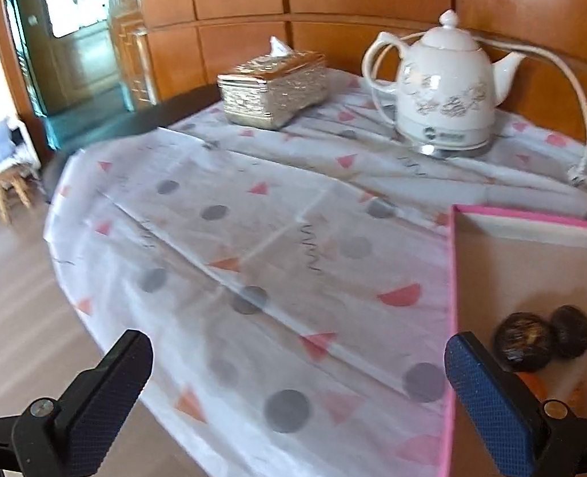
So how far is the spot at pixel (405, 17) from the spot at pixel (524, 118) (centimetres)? roughly 26.9 cm
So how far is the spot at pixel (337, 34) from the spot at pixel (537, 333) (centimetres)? roughly 64.7 cm
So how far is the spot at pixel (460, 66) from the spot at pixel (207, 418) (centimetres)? roughly 46.2 cm
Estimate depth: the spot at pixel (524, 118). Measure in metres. 0.457 m from the camera.
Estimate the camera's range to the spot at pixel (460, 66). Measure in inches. Maybe 14.5 in.
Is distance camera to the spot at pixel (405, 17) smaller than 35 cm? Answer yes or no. no
